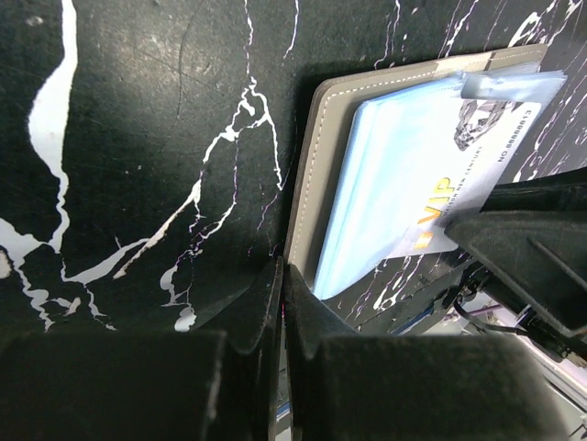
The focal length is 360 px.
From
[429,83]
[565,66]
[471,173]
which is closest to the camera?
[429,83]

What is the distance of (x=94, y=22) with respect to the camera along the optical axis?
6.4cm

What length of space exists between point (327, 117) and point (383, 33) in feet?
0.11

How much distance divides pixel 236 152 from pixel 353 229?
6.2 cm

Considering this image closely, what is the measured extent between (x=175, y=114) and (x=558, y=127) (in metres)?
0.34

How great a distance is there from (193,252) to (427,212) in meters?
0.12

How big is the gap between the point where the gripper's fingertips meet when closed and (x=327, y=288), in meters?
0.03

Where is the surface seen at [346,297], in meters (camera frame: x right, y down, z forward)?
(0.037, 0.046, 0.222)

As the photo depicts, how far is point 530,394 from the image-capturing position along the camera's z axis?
0.03m

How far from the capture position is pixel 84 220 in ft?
0.28

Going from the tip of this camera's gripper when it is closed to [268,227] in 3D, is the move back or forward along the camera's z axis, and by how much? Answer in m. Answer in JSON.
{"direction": "back", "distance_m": 0.018}

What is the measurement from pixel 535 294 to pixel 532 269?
0.01 m

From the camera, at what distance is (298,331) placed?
0.08 m

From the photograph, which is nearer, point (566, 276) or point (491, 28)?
point (491, 28)

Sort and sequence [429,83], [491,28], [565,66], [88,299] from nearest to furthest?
[88,299], [429,83], [491,28], [565,66]

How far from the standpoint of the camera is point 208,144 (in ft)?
0.31

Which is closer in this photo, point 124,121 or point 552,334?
point 124,121

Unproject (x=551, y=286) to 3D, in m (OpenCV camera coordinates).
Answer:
(0.130, 0.031, 0.175)

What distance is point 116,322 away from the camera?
112 millimetres

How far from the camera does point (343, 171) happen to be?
120 mm

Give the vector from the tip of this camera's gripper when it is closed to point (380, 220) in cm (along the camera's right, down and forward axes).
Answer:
(4.1, -2.0, 0.3)

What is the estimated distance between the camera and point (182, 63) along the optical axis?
78 millimetres

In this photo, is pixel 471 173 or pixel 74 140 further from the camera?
pixel 471 173

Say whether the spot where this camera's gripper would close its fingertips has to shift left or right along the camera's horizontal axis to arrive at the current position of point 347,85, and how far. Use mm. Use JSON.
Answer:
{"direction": "right", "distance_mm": 19}

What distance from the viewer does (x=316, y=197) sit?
0.13 metres

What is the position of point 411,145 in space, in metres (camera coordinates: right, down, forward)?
(0.046, -0.028, 0.132)

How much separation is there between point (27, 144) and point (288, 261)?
9.5 centimetres
